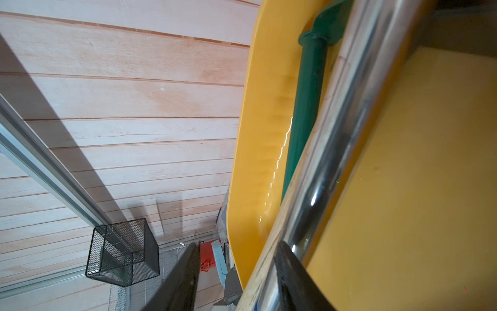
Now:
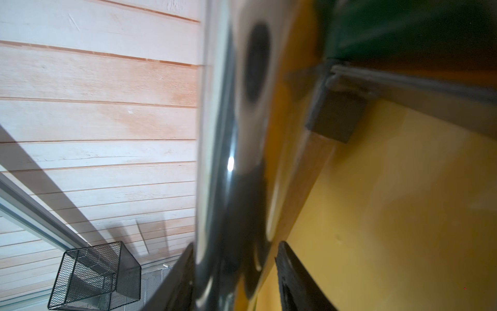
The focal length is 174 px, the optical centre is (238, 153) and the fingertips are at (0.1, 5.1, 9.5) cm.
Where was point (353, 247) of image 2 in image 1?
[391, 171]
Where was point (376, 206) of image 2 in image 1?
[413, 133]
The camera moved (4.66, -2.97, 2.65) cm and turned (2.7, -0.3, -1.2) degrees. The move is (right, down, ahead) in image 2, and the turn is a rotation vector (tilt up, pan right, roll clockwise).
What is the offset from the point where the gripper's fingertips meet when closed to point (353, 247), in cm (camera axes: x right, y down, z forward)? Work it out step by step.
Match in image 1: (391, 171)
Lens distortion: small
Without the rotation = (391, 171) rotated by (-2.7, 0.3, 1.2) degrees = (393, 183)
Disparity in y = 183 − 247 = -64 px
Pixels from centre = 183 − 153 = 30 px
Depth = (focal length × move down − pixels from centre × move ahead) / disparity = (174 × (-2.97) − 30 × 2.65) / (-64) = (-516.78 − 79.5) / (-64) = -596.28 / (-64) = 9.3 cm
Right of the camera ≈ 6.2 cm
Down from the camera ≈ 4.7 cm
From the fingertips = (right, down, depth) − fingertips = (6.2, 4.7, 9.3) − (0.1, 5.1, 9.5) = (6.1, -0.4, -0.2) cm
Would the fingertips close on that exact spot? no
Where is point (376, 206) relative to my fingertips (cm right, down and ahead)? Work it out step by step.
Match in image 1: (413, 133)
Lens distortion: small, but non-square pixels can throw off triangulation
Estimated depth ≈ 8.7 cm
Right of the camera = (x − centre x) × depth / focal length = (376 − 238) × 8.7 / 174 = 6.9 cm
Down from the camera = (y − centre y) × depth / focal length = (206 − 153) × 8.7 / 174 = 2.6 cm
From the fingertips = (right, down, depth) − fingertips = (6.9, 2.6, 8.7) − (0.1, 5.1, 9.5) = (6.8, -2.5, -0.8) cm
Would the fingertips close on that exact spot? no
